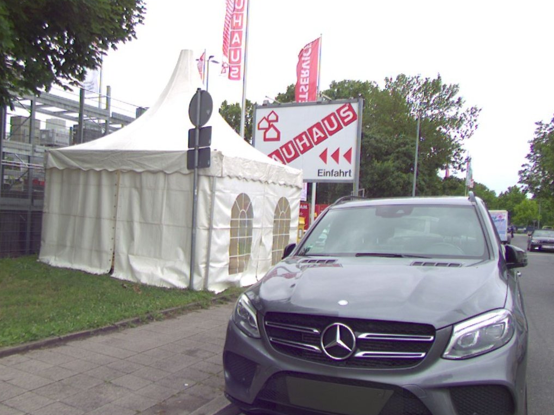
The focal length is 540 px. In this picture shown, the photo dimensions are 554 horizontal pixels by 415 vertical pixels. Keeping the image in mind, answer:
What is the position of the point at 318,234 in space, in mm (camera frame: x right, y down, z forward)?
(354, 245, 5115)

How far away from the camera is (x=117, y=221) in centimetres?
970

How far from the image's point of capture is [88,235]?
1002 cm

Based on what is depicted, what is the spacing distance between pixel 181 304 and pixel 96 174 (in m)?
3.79

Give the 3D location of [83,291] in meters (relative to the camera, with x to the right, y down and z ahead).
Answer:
(-2.85, 1.19, 7.58)

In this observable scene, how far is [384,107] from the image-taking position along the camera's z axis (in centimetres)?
6792

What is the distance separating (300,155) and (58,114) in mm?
9694

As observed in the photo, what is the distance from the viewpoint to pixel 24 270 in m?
8.94

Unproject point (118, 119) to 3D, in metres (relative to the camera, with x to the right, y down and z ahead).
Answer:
(-4.55, -2.45, 15.06)

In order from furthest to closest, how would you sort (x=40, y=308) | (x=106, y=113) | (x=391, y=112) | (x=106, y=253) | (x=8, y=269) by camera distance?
(x=391, y=112) → (x=106, y=113) → (x=106, y=253) → (x=8, y=269) → (x=40, y=308)

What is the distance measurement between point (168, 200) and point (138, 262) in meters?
1.22

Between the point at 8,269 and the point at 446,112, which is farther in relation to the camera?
the point at 446,112

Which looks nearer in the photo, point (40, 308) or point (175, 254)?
point (40, 308)

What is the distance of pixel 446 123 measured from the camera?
2600 inches

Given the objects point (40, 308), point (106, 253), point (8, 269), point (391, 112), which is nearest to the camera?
point (40, 308)

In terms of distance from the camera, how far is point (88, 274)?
9271 millimetres

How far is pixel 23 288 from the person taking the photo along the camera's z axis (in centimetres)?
751

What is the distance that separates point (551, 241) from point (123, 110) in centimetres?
2850

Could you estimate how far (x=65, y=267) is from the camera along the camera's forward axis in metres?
9.71

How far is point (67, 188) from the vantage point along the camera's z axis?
10.3 m

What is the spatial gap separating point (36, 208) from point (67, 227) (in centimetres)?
218

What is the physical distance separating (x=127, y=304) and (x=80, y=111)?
286 inches

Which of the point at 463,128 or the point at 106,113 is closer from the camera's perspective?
the point at 106,113
